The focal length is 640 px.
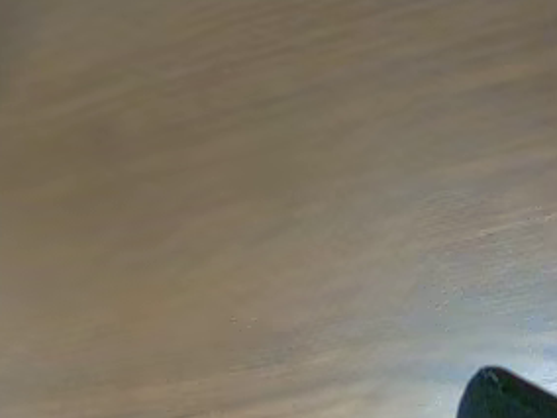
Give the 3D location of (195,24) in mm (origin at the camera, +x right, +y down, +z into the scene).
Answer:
(-44, -97, 326)

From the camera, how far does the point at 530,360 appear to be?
32.5 cm

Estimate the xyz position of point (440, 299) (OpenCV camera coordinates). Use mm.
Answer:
(74, 42, 325)

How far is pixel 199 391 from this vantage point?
32.0 cm

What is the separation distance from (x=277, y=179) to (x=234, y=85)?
53mm

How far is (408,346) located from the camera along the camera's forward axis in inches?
12.75

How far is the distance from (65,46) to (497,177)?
228mm

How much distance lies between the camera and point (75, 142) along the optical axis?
1.058 feet

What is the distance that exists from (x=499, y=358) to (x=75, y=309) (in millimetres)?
206

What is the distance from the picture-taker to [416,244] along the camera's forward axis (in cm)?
32.6

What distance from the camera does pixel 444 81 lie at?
1.078 ft

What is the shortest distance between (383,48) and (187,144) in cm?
10.9

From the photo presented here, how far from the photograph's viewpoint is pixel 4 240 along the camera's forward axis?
12.59 inches

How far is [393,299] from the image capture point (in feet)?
1.06

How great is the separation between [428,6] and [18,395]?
0.29 meters

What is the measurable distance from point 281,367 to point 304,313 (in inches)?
1.15

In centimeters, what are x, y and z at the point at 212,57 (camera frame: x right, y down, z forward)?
(-3.5, -7.8, 32.6)

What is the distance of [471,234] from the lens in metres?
0.33
